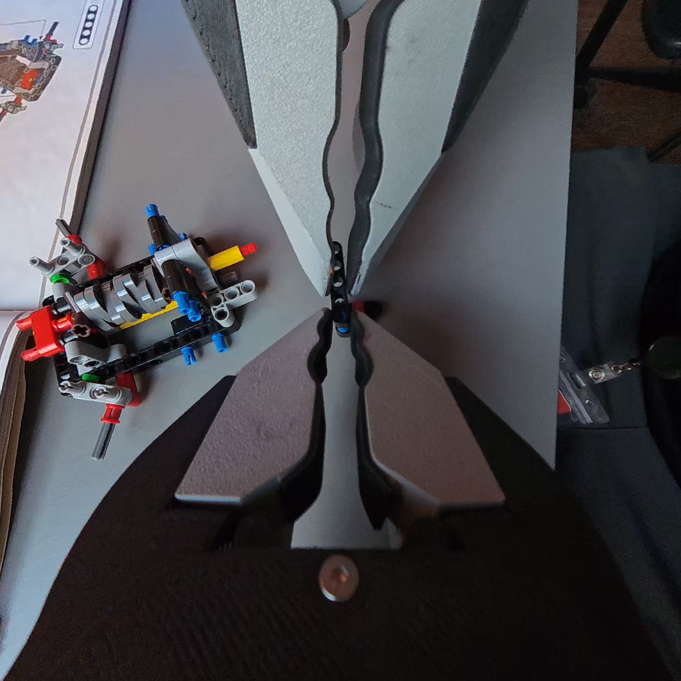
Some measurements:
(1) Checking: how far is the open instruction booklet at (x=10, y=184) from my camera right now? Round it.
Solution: 0.20 meters.
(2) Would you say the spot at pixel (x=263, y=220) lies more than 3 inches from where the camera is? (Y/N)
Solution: Y.
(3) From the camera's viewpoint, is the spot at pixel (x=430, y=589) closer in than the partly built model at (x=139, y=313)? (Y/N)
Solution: Y.
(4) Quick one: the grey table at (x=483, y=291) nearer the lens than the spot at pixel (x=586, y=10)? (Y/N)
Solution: Y.
